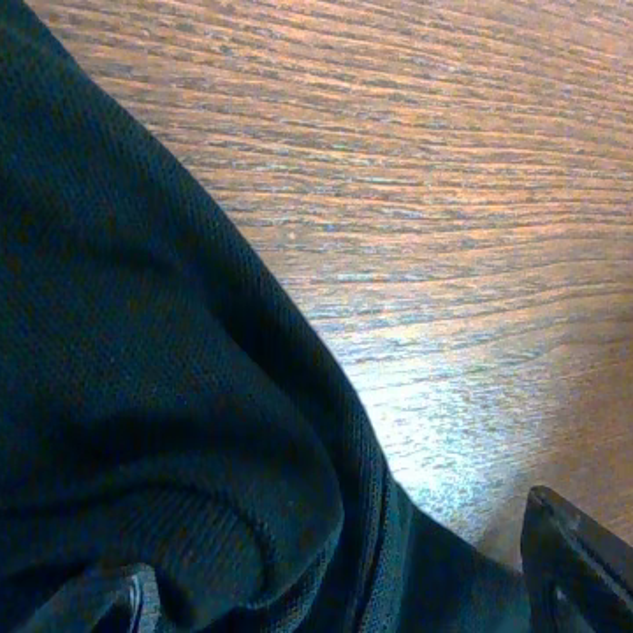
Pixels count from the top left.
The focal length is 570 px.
Prompt: displacement to the fabric near (72, 405), fingertip origin, gripper axes
Answer in cm.
Response: 4.0 to the left, 2.3 up and 0.0 back

